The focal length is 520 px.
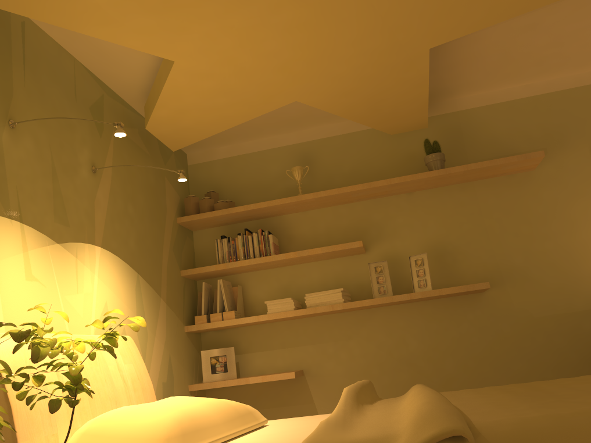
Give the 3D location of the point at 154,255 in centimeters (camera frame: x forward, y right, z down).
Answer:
(338, -92, 22)

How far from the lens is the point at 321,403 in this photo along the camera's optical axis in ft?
11.9

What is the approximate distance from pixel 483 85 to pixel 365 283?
1.68 meters

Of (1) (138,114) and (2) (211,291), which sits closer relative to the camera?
(1) (138,114)

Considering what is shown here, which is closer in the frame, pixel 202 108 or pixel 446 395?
pixel 446 395

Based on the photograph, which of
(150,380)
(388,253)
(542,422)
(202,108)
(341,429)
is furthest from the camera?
(388,253)

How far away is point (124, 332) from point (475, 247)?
2402mm

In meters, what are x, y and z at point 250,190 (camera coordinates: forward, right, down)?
(4.10, -0.36, -0.25)

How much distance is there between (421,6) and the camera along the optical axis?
2381 mm

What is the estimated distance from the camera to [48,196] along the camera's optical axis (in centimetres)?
240

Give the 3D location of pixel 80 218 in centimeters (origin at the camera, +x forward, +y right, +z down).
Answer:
(262, -109, -1)

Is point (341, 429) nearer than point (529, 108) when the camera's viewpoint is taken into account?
Yes

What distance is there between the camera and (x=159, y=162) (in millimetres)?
3709

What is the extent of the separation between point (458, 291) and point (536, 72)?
1692mm

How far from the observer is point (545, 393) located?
1.91 meters

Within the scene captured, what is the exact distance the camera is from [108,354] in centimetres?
247

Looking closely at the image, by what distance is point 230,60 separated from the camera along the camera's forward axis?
2.61 metres

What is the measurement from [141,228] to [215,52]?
1276 millimetres

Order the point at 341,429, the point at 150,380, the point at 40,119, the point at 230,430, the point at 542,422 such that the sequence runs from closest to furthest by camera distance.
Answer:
the point at 542,422
the point at 341,429
the point at 230,430
the point at 40,119
the point at 150,380

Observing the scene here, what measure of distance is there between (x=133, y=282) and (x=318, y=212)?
1512mm

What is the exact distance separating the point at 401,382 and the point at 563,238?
1493 mm

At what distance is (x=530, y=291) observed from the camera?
3.51 m

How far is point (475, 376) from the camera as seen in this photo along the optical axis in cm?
346
